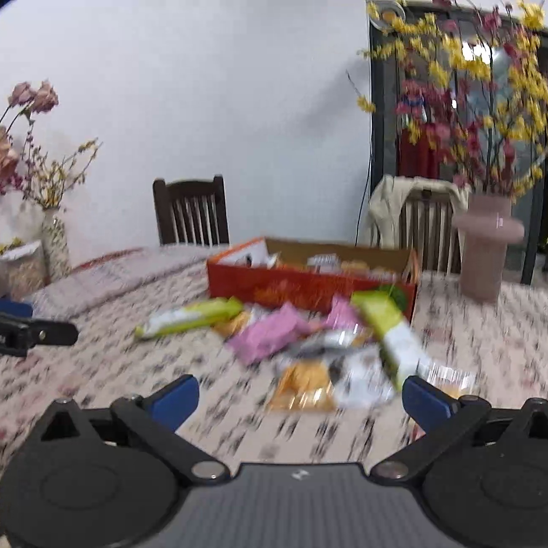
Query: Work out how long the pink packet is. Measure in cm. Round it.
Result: Roughly 9 centimeters.
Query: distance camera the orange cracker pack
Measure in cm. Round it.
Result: Roughly 27 centimeters.
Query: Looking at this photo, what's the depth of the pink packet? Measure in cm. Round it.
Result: Roughly 34 centimeters.
